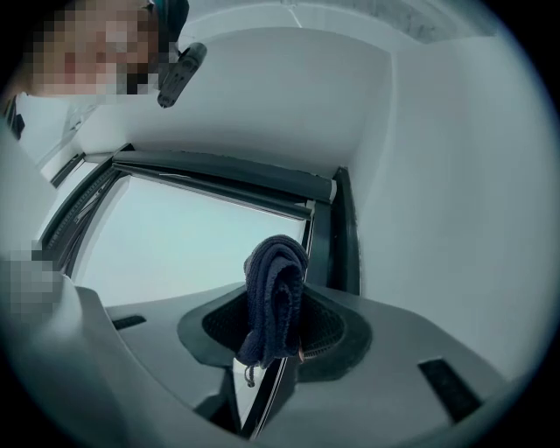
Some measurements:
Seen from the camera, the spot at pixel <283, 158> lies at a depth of 322mm.
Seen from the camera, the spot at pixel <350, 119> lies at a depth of 212mm.
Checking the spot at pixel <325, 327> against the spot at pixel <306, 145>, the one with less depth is the spot at pixel <325, 327>.
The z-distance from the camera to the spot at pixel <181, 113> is 260mm.
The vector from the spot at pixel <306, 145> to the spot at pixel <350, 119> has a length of 112mm.
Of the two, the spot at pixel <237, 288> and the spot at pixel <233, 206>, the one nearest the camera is the spot at pixel <237, 288>.
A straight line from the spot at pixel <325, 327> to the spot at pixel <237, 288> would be 66mm long.
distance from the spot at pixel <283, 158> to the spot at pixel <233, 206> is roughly 188mm
